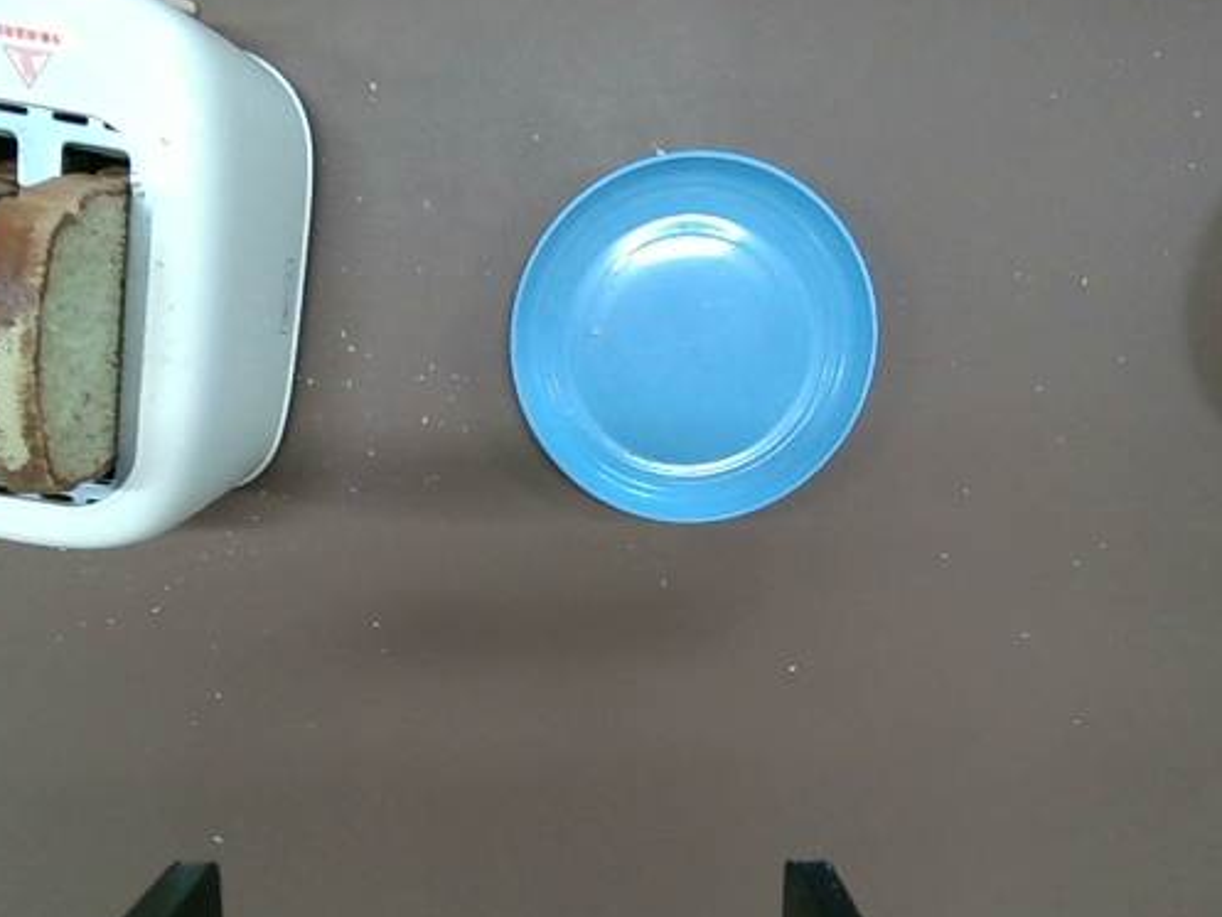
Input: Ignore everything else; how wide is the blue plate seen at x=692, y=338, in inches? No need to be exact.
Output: That'd be about 8 in.
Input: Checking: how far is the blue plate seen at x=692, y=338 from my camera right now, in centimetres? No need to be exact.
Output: The depth is 53 cm.
